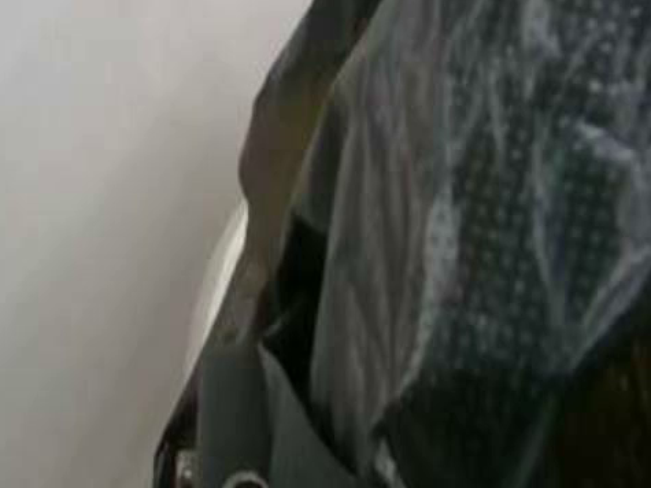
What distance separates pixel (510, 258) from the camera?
about 84 mm

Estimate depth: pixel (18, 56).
about 221 mm

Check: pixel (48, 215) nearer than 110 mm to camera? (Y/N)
N

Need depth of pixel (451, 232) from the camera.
about 85 mm

